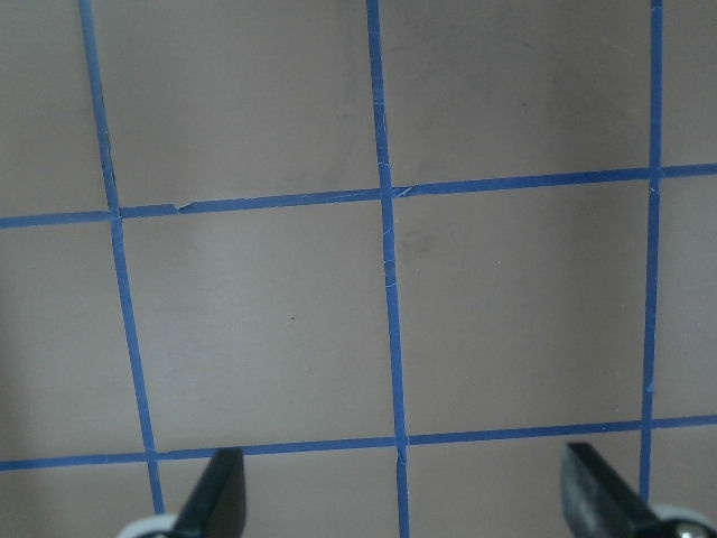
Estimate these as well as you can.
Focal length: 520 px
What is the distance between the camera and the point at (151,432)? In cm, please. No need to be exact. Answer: About 51 cm from the camera.
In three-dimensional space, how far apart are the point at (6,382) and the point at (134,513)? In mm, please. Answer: Approximately 182 mm.
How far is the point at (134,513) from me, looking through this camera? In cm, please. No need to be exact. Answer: About 53 cm.
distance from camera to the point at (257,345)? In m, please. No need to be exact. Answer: The camera is 0.49 m from the point at (257,345).
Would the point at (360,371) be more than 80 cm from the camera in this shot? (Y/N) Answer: N
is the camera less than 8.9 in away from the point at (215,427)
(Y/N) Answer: N
